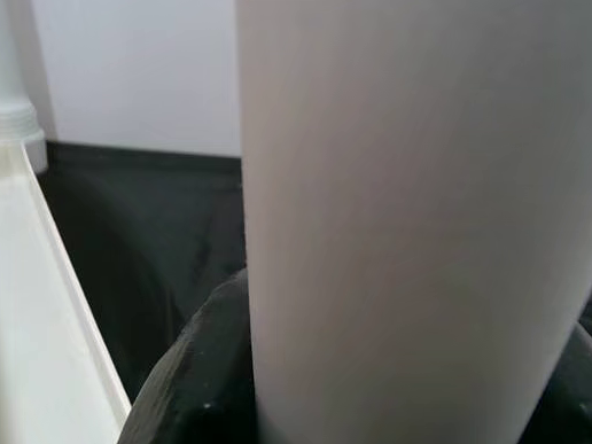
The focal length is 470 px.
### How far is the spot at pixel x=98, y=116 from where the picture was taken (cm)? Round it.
43 centimetres

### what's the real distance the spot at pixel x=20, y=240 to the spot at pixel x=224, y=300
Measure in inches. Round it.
12 inches

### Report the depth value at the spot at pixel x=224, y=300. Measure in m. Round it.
0.07 metres

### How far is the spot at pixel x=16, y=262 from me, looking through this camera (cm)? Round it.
29 centimetres

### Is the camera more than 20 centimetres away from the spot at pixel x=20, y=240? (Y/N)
Y

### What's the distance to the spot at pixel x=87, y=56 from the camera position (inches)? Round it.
16 inches

